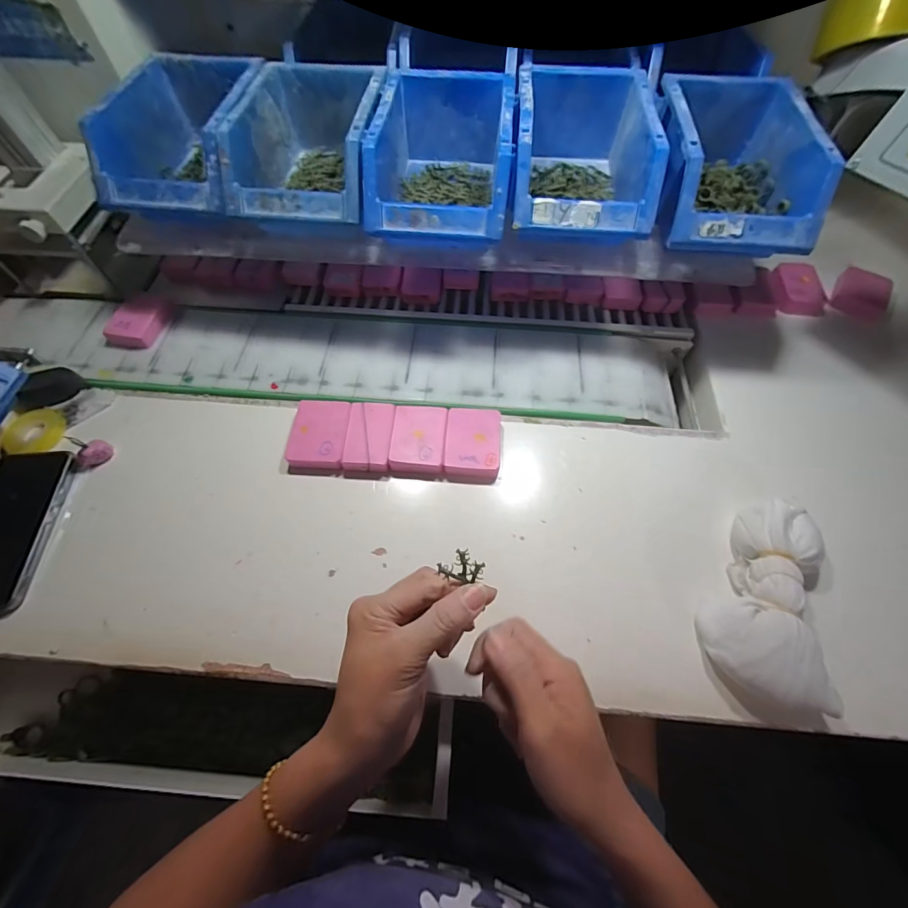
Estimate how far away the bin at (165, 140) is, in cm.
40.5
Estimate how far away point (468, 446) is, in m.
0.399
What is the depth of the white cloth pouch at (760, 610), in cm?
33.4
